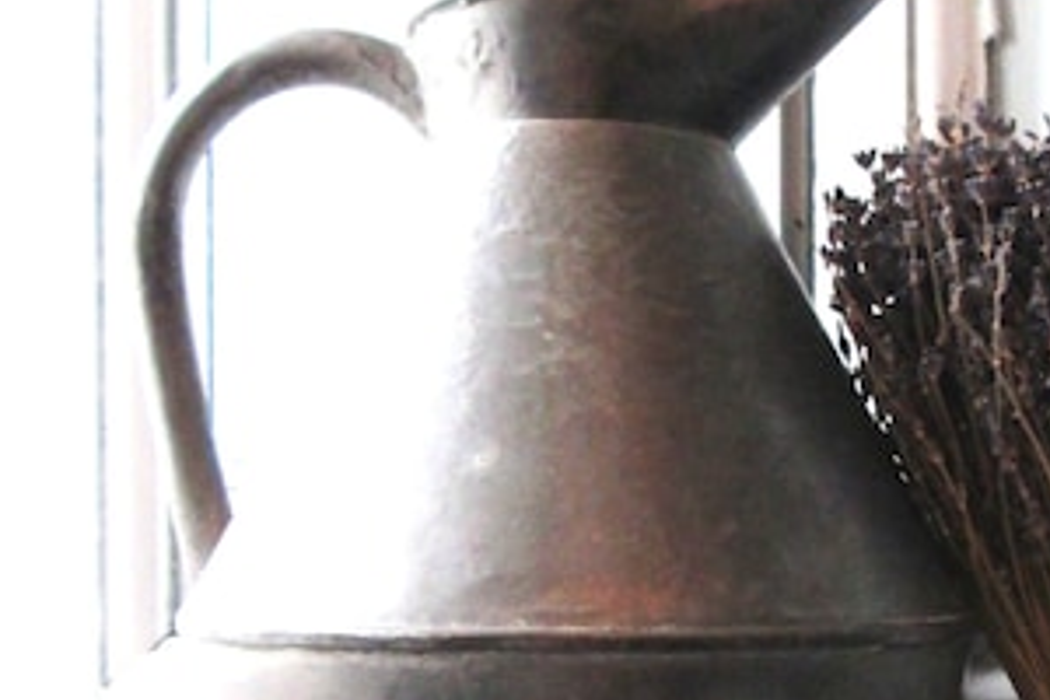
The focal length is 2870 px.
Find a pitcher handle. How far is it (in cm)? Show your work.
Position in the image: (169, 243)
Endpoints: (190, 572), (295, 33)
Size in pixels = sqrt((295 - 190)^2 + (572 - 33)^2) = 549 px
Real size ≈ 15.4 cm
Distance = focal length * real size / size in pixels = 2870 * 15.4 / 549 = 80.5 cm
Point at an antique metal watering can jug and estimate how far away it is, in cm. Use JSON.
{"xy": [572, 687], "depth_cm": 70.1}
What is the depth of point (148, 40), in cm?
104.1
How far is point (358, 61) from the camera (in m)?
0.800
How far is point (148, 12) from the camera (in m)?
1.041
